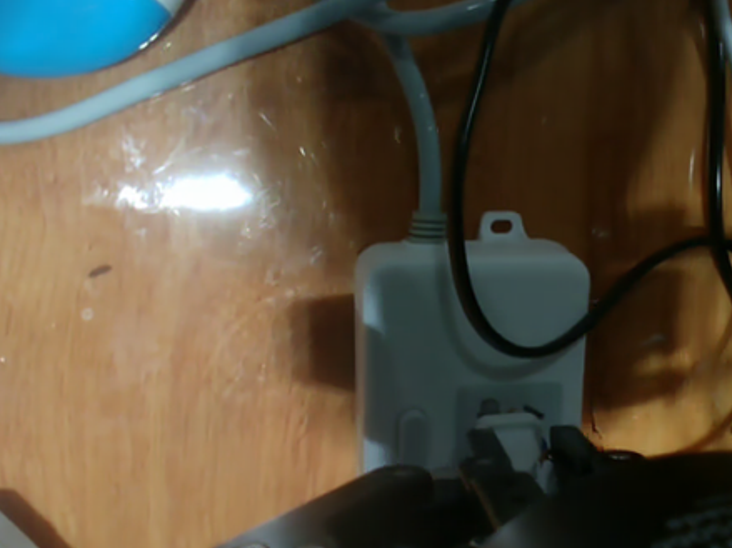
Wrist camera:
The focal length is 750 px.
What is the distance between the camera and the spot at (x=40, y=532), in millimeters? 261 millimeters
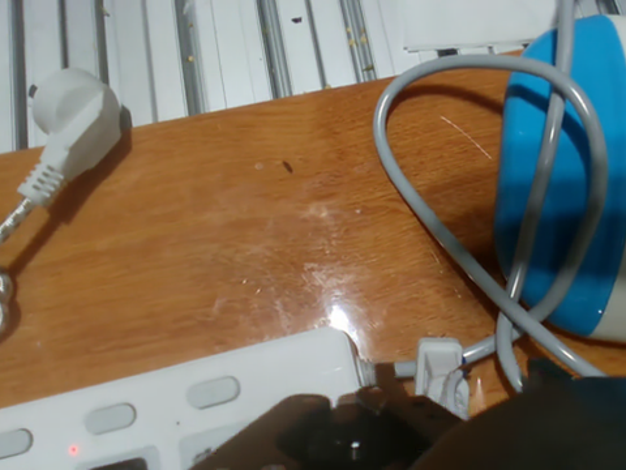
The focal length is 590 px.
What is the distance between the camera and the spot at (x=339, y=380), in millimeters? 237 millimeters
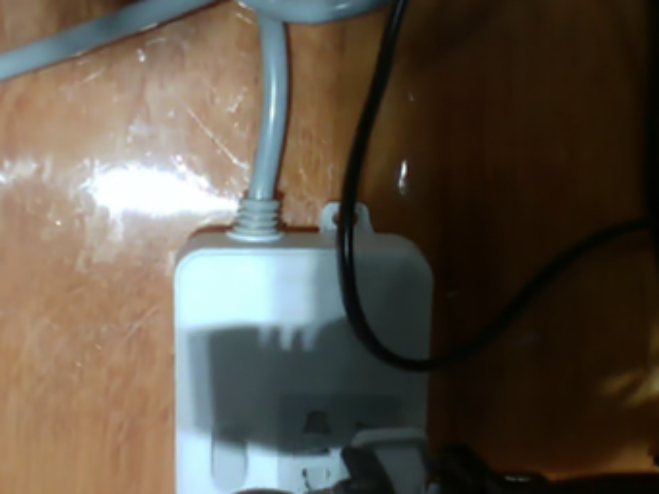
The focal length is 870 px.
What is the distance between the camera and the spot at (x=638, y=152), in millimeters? 267 millimeters
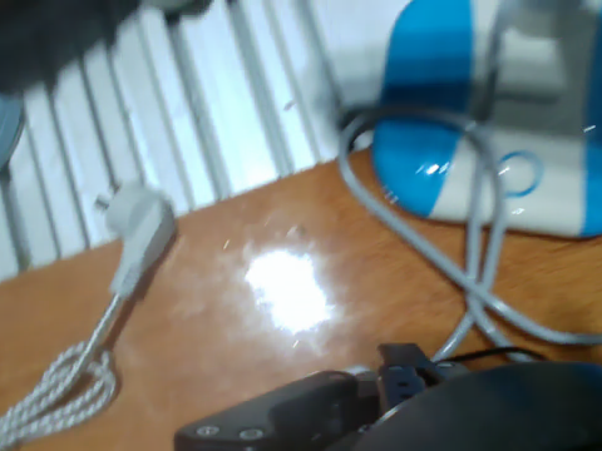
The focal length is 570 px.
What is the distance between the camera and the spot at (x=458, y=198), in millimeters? 345 millimeters
